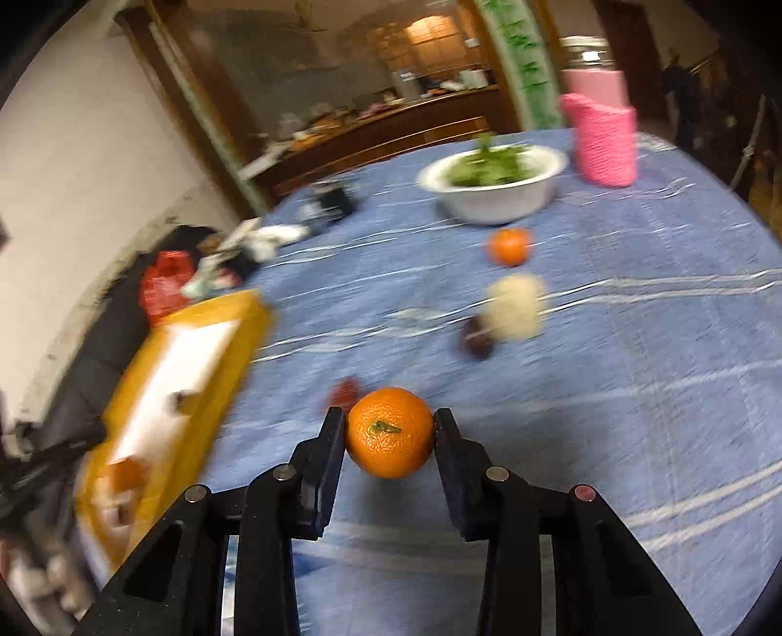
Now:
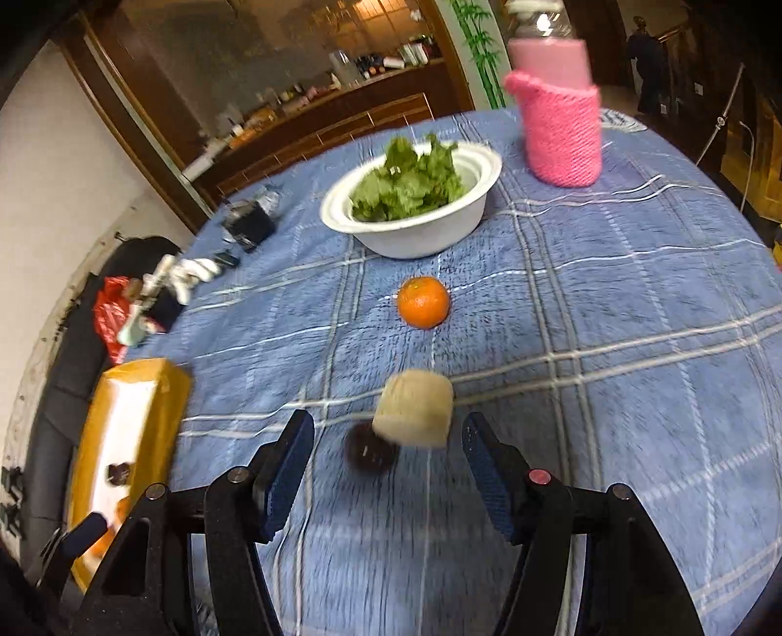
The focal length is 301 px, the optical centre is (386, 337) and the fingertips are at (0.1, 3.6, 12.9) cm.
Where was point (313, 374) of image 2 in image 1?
[411, 299]
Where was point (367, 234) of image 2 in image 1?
[465, 194]
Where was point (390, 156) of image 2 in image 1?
[477, 149]
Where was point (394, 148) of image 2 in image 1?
[481, 140]
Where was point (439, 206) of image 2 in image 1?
[520, 180]
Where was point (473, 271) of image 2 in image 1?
[540, 235]
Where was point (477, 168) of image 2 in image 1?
[543, 163]
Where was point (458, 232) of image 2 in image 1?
[528, 207]
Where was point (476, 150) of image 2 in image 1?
[542, 150]
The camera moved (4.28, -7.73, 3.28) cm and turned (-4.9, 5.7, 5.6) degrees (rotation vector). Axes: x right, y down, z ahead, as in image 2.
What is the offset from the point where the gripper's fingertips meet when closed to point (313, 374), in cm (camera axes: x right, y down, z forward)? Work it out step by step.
Same point in image 1: (411, 299)
Lens distortion: small
Corrected for the turn = (411, 299) rotated by (4.9, -5.7, -5.6) degrees = (376, 272)
Disparity in y = 272 - 374 = -102 px
Pixels from centre = 272 - 337 = -65 px
Depth = (focal length × move down - pixels from centre × move ahead) / disparity = (301 × (-7.73) - (-65) × 3.28) / (-102) = (-2326.73 - (-213.2)) / (-102) = -2113.53 / (-102) = 20.7 cm
Right of the camera ≈ -5.2 cm
Down from the camera ≈ 2.7 cm
Offset = (right, down, depth) - fingertips = (-5.2, 2.7, 20.7) - (0.1, 3.6, 12.9) = (-5.3, -0.9, 7.8) cm
If I closed now, would that point be between the fingertips? no
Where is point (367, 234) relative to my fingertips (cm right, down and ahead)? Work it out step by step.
Same point in image 1: (465, 194)
Lens distortion: too large to triangulate
Estimated depth ≈ 20.5 cm
Right of the camera ≈ -1.4 cm
Down from the camera ≈ -7.3 cm
Offset = (right, down, depth) - fingertips = (-1.4, -7.3, 20.5) - (0.1, 3.6, 12.9) = (-1.5, -10.9, 7.6) cm
If I closed now, would that point be between the fingertips? no
